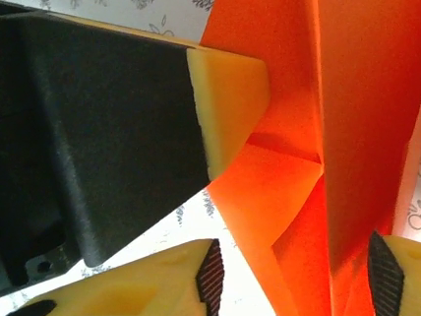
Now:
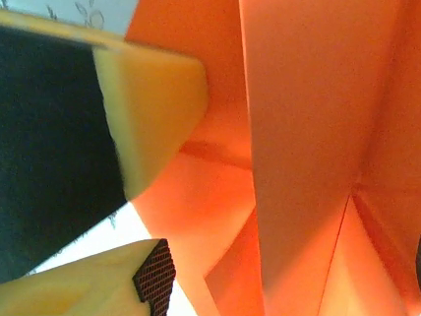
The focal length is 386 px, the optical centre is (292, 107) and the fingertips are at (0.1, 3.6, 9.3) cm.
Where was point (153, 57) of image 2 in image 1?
[229, 57]
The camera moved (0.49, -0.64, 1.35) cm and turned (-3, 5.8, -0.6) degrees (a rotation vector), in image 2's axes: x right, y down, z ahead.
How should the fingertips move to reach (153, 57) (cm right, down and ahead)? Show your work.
Match in image 1: (229, 57)
Lens distortion: small
Without the rotation = (229, 57) rotated by (3, -5.8, 0.6) degrees = (188, 34)
Disparity in x = 188 − 153 = 35 px
Pixels from centre = 188 − 292 = -104 px
Depth = (focal length × move right − pixels from centre × move ahead) / disparity = (386 × 0.49 − (-104) × 1.35) / 35 = (189.14 − (-140.4)) / 35 = 329.54 / 35 = 9.4 cm
Right of the camera = (x − centre x) × depth / focal length = (153 − 292) × 9.4 / 386 = -3.4 cm
Down from the camera = (y − centre y) × depth / focal length = (57 − 107) × 9.4 / 386 = -1.2 cm
Offset = (right, down, depth) − fingertips = (-3.4, -1.2, 9.4) − (0.1, 3.6, 9.3) = (-3.5, -4.8, 0.1) cm
Is that point where the fingertips would close? no
